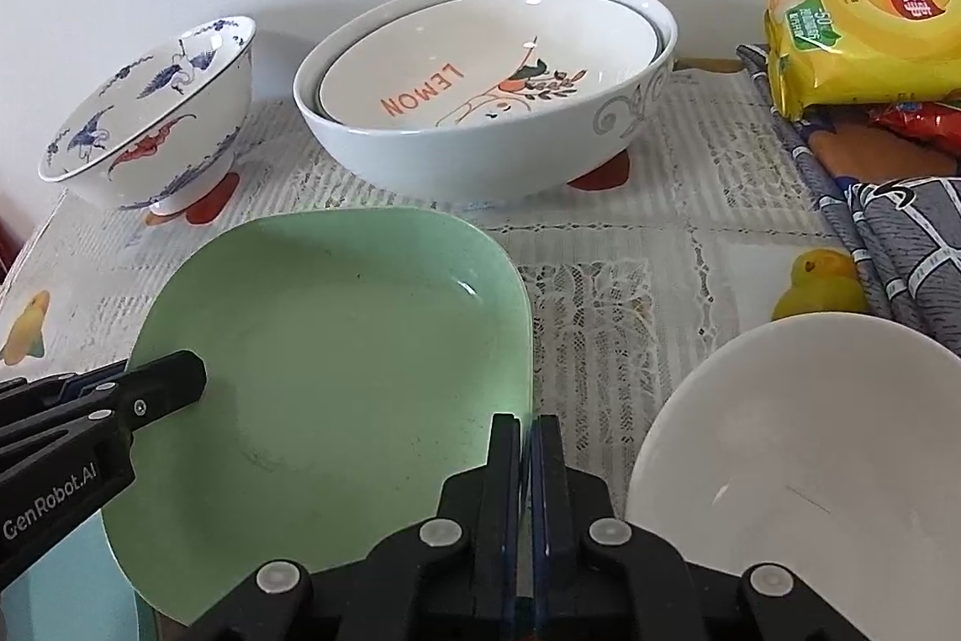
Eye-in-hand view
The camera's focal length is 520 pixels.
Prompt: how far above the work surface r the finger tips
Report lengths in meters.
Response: 0.045 meters

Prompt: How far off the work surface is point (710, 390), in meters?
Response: 0.054 meters

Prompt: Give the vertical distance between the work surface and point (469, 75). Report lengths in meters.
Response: 0.017 meters

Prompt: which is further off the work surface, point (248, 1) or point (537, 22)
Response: point (248, 1)

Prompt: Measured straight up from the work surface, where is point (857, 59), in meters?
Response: 0.061 meters

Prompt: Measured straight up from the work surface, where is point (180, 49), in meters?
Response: 0.075 meters

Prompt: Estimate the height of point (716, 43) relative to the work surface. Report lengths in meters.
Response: 0.000 meters

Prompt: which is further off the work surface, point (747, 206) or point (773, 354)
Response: point (773, 354)

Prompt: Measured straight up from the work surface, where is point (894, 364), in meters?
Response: 0.051 meters

